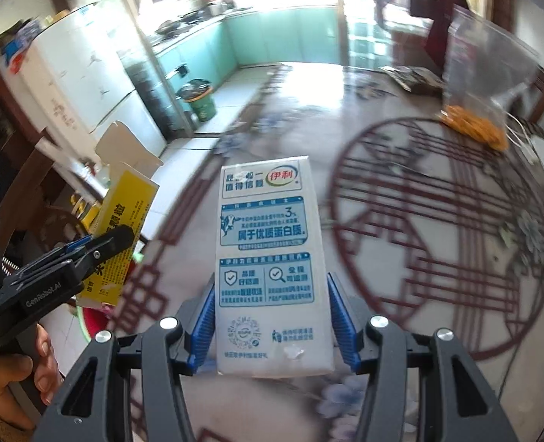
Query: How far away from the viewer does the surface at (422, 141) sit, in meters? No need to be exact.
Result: 0.33
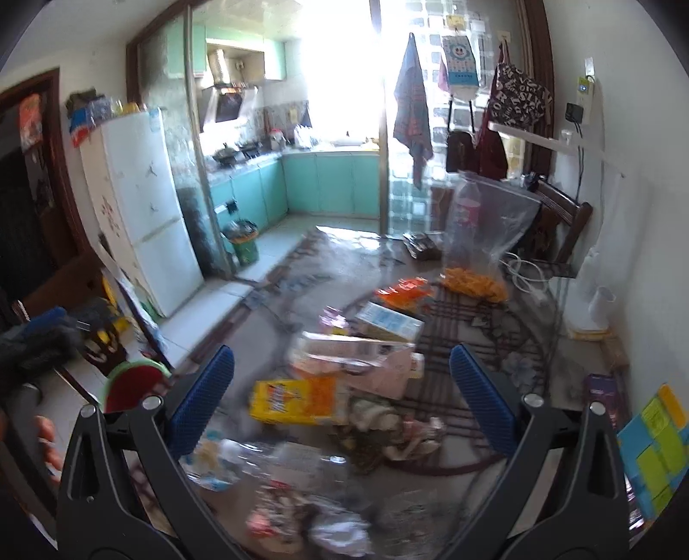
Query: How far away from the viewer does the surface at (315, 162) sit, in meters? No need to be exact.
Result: 2.72
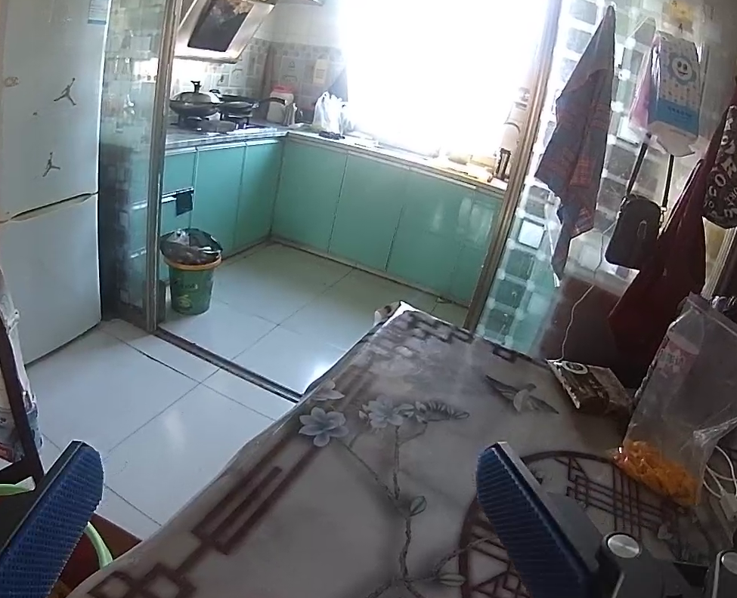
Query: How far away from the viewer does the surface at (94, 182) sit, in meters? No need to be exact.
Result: 1.52
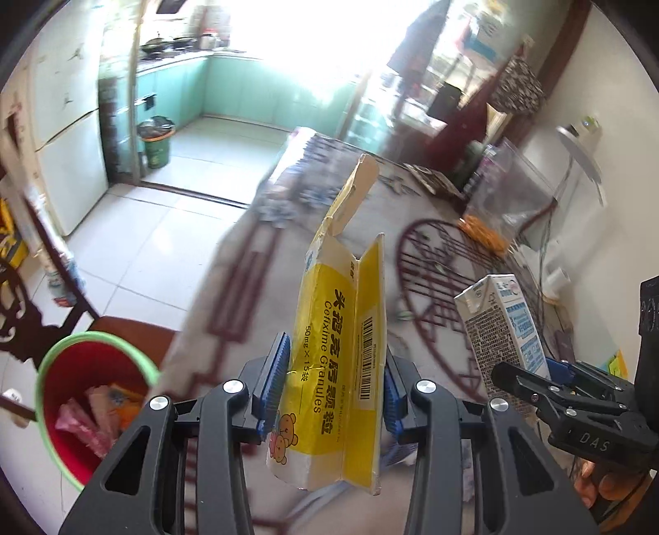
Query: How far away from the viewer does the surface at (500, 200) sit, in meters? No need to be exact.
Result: 0.50
